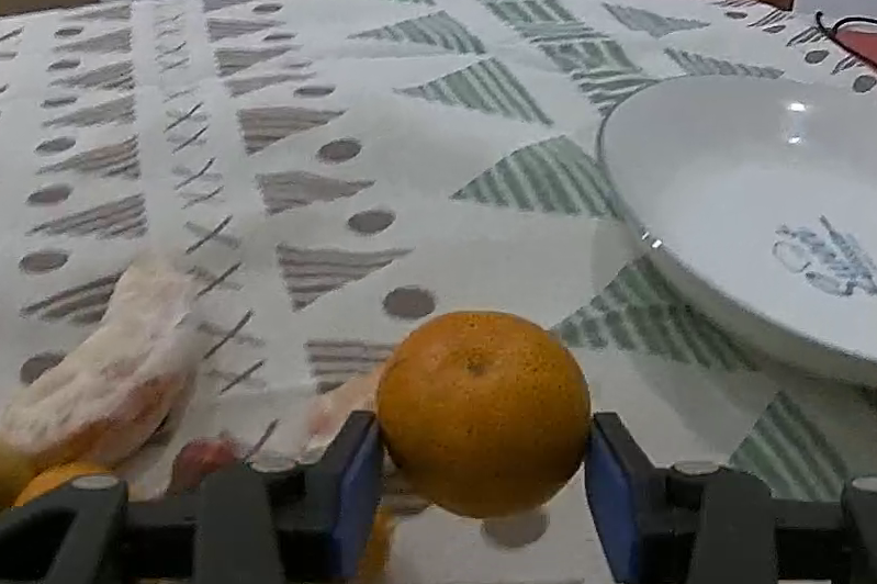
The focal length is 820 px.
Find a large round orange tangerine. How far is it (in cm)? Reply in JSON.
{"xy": [484, 415], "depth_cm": 13.9}
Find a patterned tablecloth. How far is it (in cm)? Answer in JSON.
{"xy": [232, 119], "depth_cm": 35.0}
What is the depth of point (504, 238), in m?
0.311
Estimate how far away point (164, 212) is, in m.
0.294
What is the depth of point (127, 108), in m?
0.359
